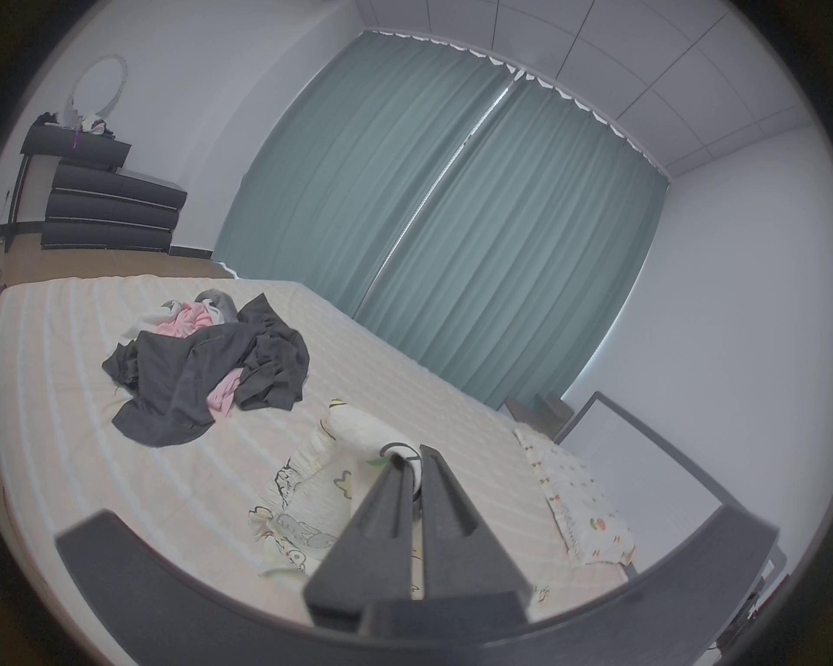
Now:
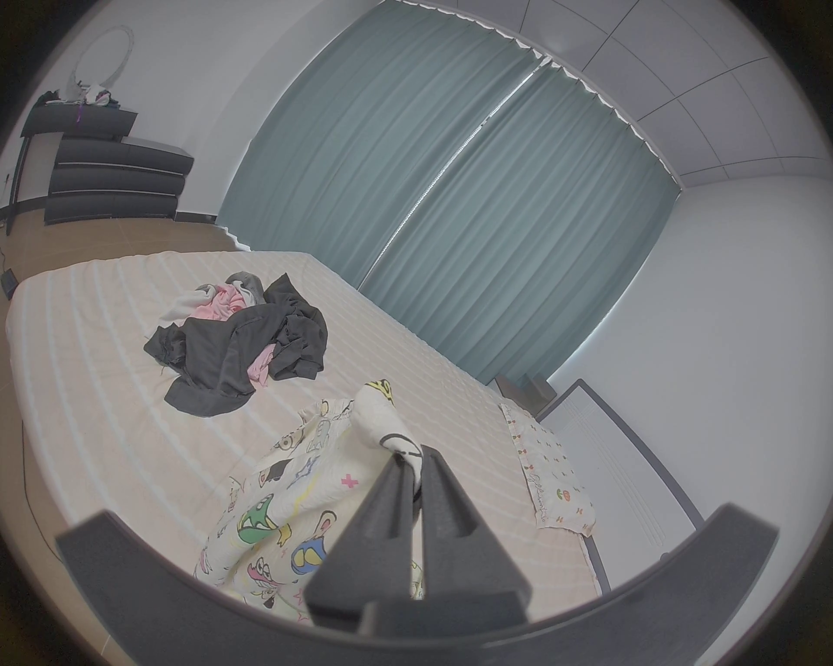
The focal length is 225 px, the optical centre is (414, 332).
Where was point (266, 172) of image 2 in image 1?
[258, 205]
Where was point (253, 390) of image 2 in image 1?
[212, 421]
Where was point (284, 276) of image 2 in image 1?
[261, 296]
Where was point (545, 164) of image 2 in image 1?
[532, 175]
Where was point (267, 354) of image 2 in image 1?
[232, 379]
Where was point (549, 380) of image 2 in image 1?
[564, 397]
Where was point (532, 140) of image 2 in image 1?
[516, 152]
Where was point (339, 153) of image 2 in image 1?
[328, 183]
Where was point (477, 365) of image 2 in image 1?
[484, 389]
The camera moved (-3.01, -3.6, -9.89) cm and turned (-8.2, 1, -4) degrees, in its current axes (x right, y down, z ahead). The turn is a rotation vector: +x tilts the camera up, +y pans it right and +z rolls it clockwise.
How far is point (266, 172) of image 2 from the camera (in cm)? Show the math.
Match in image 1: (258, 205)
Lens distortion: too large to triangulate
Depth ~ 143.8 cm
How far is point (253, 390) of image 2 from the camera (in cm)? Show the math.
Match in image 1: (212, 421)
Lens distortion: too large to triangulate
Depth ~ 40.9 cm
